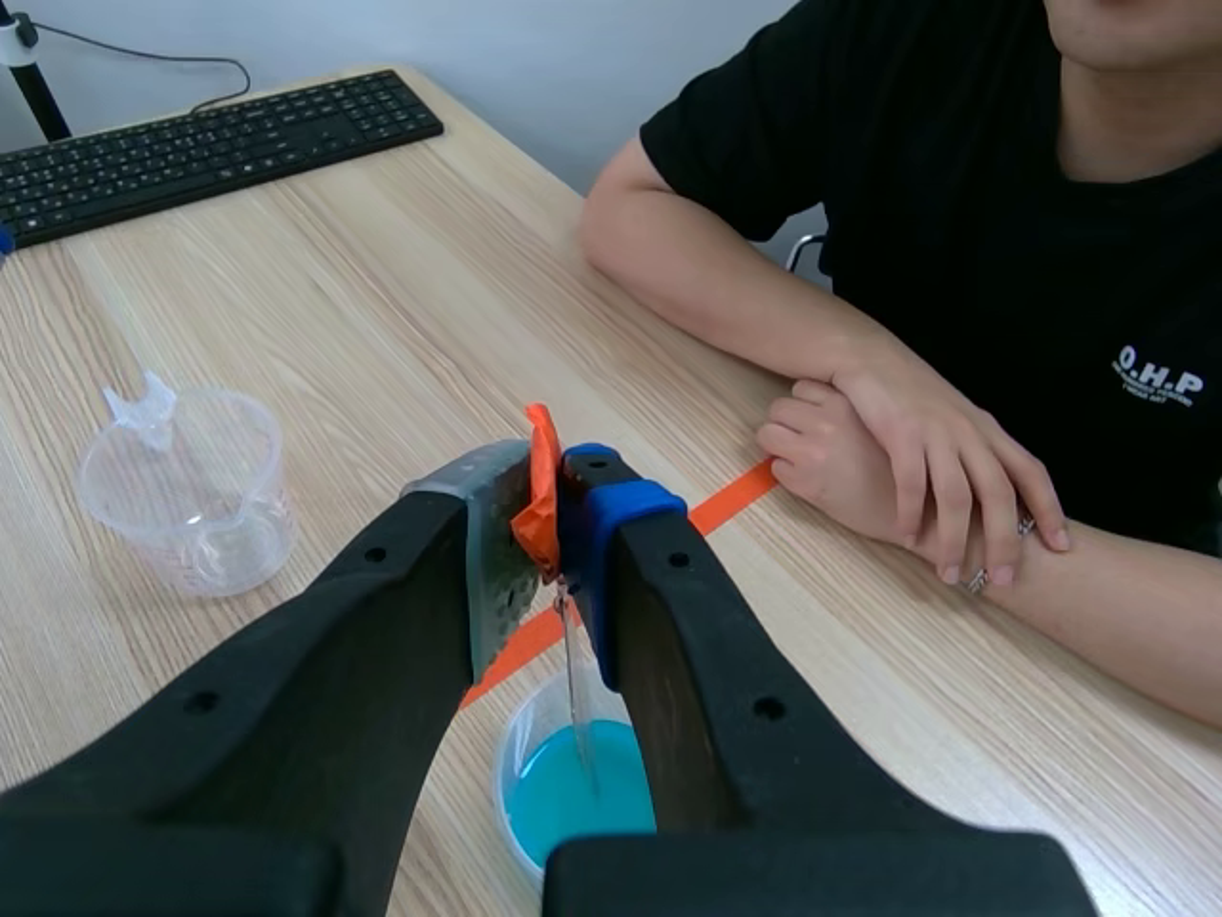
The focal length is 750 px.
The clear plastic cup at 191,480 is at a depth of 432 mm.
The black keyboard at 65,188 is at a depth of 611 mm.
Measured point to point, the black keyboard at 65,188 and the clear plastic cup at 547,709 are 610 mm apart.
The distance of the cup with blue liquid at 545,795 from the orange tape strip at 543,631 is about 95 mm.
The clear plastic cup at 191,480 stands 87 mm high.
